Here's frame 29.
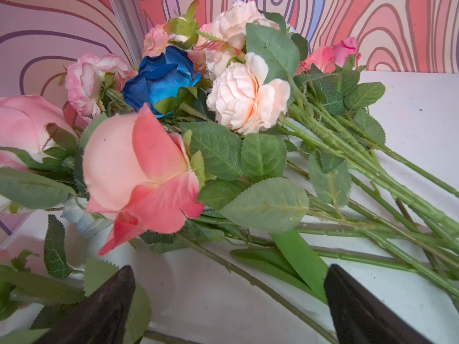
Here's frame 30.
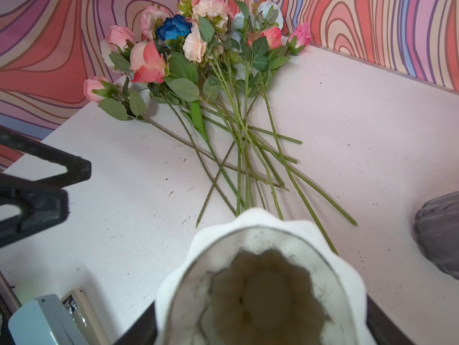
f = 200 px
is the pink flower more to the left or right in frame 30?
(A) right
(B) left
B

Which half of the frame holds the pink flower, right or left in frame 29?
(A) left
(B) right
A

